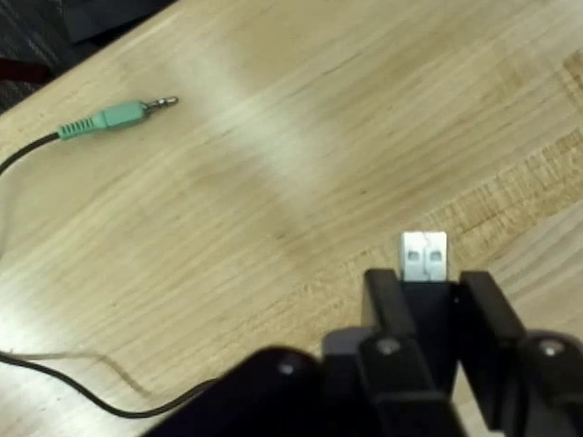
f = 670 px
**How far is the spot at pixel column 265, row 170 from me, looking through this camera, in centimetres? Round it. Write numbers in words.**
twenty-nine centimetres

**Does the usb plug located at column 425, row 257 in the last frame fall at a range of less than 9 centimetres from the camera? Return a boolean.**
false

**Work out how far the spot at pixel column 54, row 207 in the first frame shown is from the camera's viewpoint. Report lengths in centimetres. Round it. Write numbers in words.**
thirty centimetres

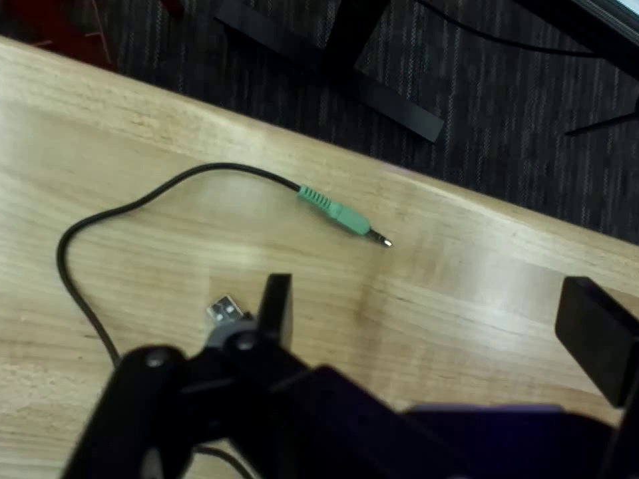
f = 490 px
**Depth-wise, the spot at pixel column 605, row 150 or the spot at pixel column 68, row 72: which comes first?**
the spot at pixel column 68, row 72

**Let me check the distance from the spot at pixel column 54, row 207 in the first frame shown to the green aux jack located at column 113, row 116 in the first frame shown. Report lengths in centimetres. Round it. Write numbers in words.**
five centimetres

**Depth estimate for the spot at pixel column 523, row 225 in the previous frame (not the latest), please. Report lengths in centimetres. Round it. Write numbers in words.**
twenty-seven centimetres

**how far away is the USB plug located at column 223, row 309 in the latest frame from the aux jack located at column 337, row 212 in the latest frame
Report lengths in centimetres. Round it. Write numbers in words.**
seven centimetres

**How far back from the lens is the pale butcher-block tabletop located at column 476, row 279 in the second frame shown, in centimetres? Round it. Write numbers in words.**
twenty-three centimetres

